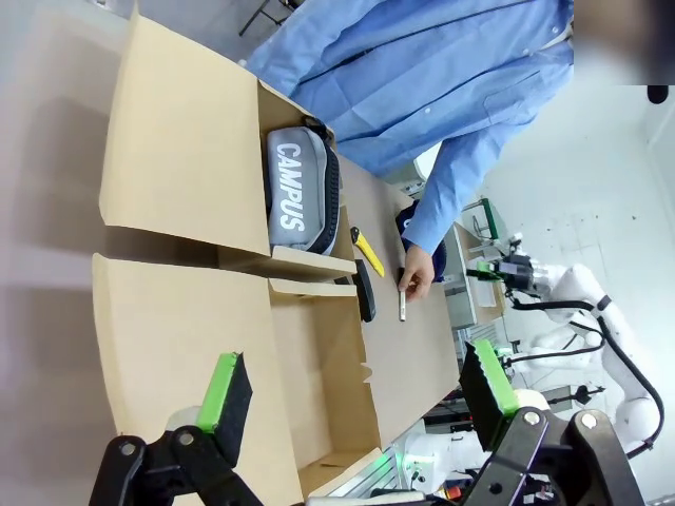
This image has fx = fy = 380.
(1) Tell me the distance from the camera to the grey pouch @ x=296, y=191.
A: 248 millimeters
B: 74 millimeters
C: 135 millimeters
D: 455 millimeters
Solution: D
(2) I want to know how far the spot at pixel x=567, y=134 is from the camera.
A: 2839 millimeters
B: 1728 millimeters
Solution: A
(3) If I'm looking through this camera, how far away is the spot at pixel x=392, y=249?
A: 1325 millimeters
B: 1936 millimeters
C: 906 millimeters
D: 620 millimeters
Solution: C
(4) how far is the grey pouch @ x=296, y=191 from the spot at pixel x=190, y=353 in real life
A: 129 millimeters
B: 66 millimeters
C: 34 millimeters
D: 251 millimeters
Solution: D
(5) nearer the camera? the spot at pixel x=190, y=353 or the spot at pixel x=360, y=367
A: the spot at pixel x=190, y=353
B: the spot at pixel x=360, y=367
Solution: A
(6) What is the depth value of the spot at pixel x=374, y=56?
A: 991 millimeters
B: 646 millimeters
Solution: B
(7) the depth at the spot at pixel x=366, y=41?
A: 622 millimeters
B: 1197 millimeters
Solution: A
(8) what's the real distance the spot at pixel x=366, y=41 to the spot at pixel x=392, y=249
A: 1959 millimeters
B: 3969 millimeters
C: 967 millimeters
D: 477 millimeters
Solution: D
